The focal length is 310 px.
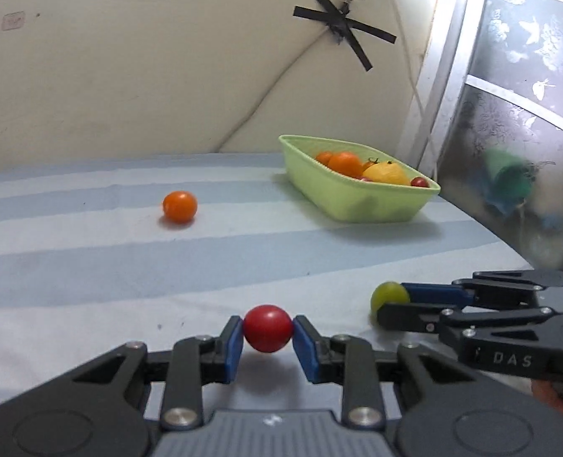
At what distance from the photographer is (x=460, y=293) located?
18.8 cm

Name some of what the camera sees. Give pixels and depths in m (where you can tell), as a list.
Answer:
- light green basket (352,201): 0.316 m
- patterned glass door (524,122)
- orange tomato (179,206): 0.260 m
- small red tomato (267,328): 0.140 m

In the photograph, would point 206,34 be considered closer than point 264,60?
Yes

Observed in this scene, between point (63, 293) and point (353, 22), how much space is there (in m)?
0.58

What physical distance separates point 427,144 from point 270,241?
0.57m

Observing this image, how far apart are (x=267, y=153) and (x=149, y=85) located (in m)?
0.24

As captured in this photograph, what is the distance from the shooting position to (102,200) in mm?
279

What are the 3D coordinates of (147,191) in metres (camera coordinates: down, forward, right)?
(-0.042, 0.314, -0.145)

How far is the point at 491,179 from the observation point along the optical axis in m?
0.55

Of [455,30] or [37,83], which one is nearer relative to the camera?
[37,83]

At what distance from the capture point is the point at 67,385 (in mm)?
57

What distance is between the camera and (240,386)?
0.487 feet

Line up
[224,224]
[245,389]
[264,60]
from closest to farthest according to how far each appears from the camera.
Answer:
[245,389] < [224,224] < [264,60]

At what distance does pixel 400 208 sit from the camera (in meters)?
0.35

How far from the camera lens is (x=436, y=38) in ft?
1.78

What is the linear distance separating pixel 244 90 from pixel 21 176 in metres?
0.36

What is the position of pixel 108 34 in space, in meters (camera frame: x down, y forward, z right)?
(-0.271, 0.316, -0.231)

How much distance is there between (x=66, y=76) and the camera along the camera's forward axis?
12.44 inches
